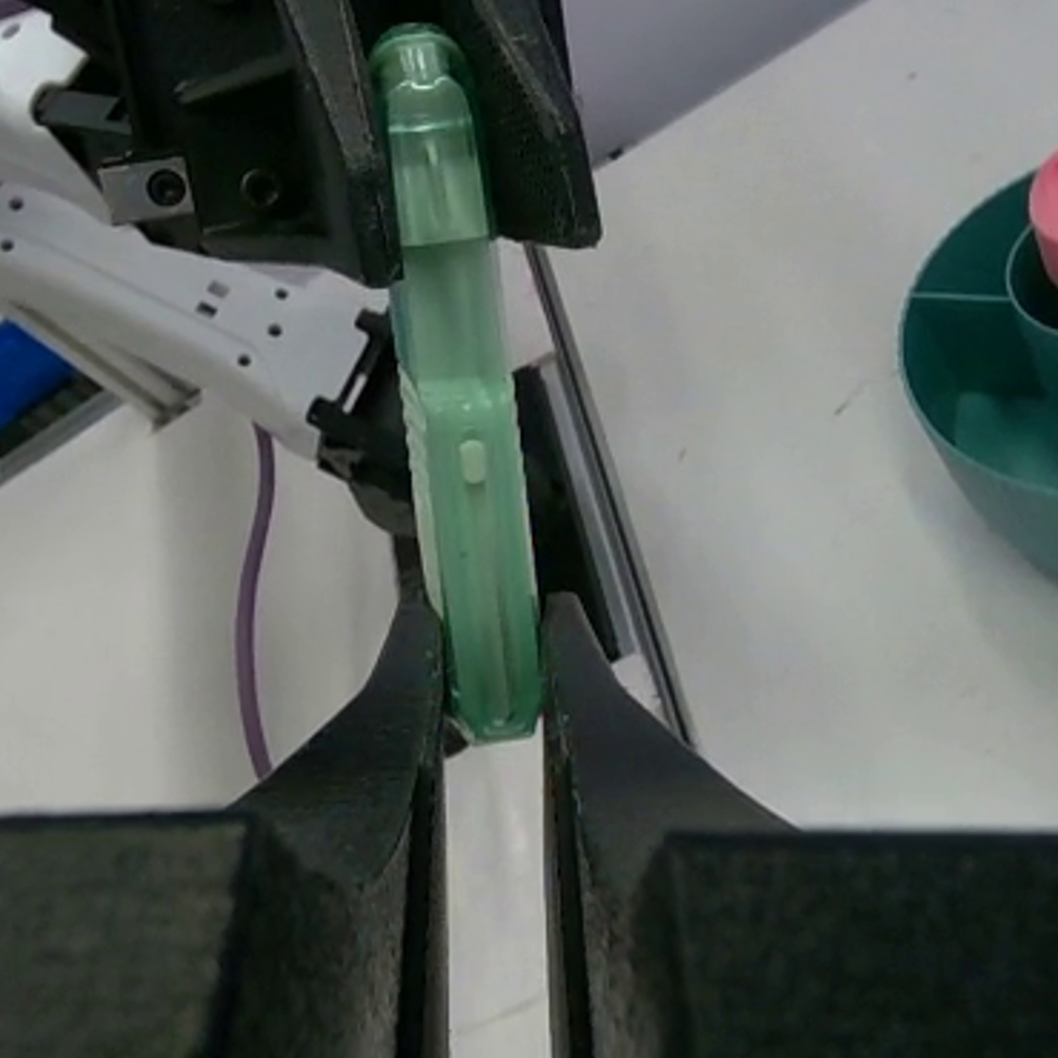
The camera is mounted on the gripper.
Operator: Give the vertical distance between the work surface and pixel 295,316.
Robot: around 182 millimeters
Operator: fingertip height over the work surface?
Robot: around 322 millimeters
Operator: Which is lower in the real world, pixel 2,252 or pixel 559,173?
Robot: pixel 2,252
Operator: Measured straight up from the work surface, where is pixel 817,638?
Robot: around 0 millimeters
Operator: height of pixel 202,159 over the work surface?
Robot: around 364 millimeters
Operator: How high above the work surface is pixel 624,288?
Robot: around 0 millimeters
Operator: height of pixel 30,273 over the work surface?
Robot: around 259 millimeters
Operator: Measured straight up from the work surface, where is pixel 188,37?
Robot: around 376 millimeters
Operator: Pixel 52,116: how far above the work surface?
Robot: around 331 millimeters
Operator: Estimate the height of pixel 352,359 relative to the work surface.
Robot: around 160 millimeters
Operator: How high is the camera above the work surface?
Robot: around 434 millimeters
